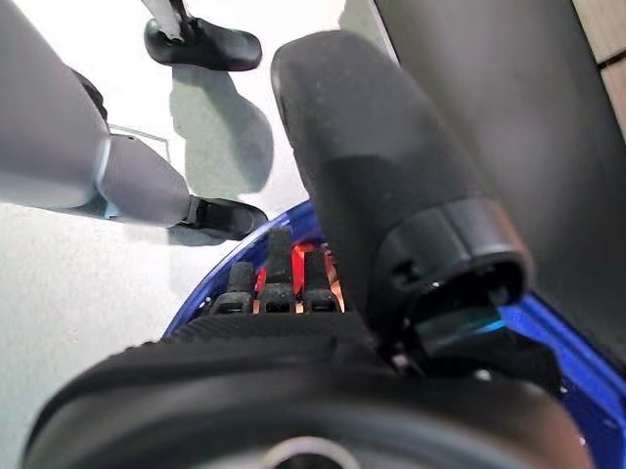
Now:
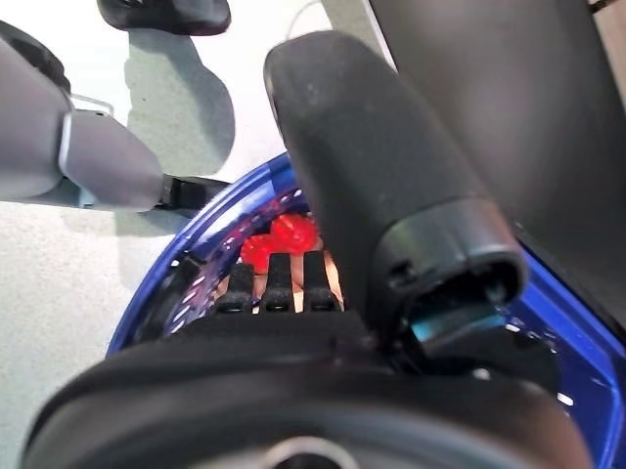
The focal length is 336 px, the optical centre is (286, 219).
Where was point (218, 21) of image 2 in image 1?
[251, 58]
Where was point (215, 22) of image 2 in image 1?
[248, 60]
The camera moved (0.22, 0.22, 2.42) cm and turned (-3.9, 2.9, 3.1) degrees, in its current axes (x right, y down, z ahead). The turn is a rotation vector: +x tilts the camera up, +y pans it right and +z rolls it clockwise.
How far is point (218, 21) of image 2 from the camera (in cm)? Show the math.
In image 1: (251, 58)
Lens distortion: small
With the camera's turn undone = (251, 58) rotated by (3.9, -2.9, -3.1) degrees = (222, 30)
Parallax in y = 30 - 21 = 9 px, too small to triangulate
Estimated depth: about 54.3 cm
